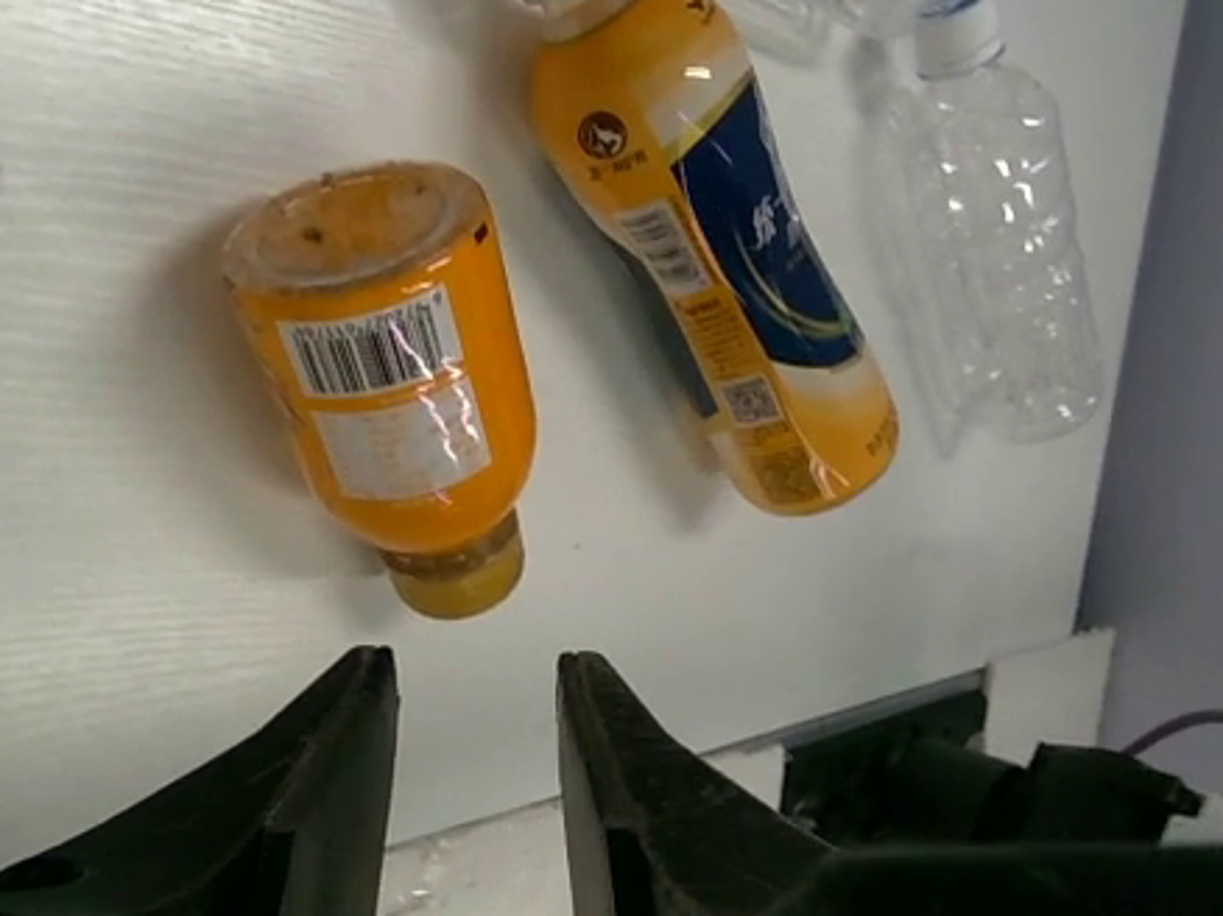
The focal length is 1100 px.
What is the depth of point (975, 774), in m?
0.52
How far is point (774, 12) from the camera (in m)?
0.40
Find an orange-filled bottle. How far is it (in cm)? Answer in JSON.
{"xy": [369, 283], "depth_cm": 23.0}
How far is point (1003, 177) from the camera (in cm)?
44.6
